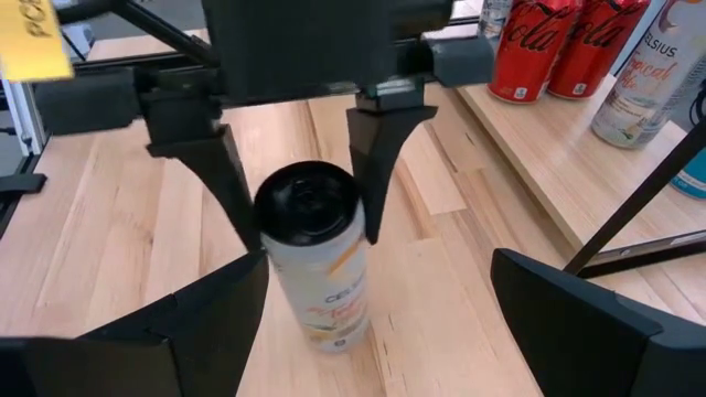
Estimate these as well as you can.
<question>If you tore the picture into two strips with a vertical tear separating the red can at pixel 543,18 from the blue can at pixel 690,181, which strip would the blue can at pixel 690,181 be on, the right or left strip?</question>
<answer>right</answer>
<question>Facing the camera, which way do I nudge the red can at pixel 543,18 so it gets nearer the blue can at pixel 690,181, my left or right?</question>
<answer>left</answer>
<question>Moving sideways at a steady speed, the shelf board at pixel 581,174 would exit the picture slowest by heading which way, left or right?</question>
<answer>left</answer>
